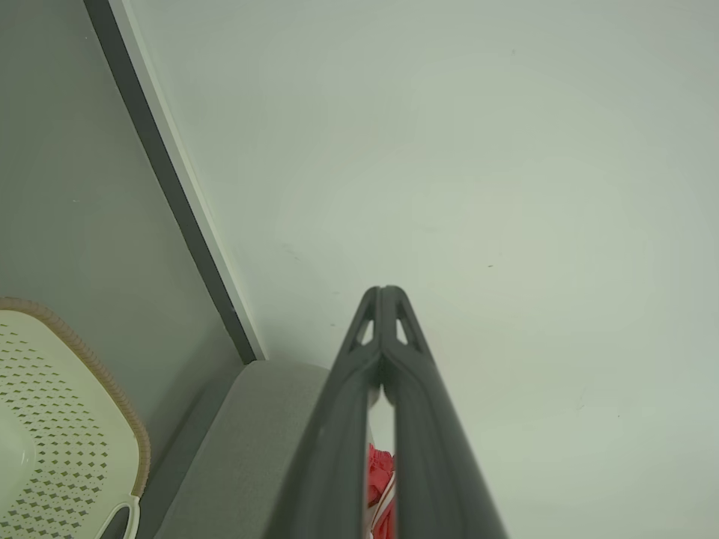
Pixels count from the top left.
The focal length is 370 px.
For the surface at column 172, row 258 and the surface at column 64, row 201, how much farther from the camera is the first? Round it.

21cm

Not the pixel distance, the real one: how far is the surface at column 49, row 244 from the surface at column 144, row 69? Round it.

29cm

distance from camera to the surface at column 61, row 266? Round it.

52cm

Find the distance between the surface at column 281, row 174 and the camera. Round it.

63cm

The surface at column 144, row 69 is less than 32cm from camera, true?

nope

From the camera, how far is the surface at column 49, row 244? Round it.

50cm

